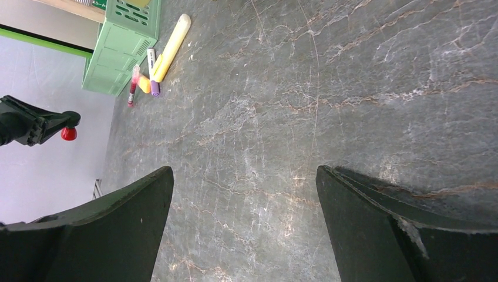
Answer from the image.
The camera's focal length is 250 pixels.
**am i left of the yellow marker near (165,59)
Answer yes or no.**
No

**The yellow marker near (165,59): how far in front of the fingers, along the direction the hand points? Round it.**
10in

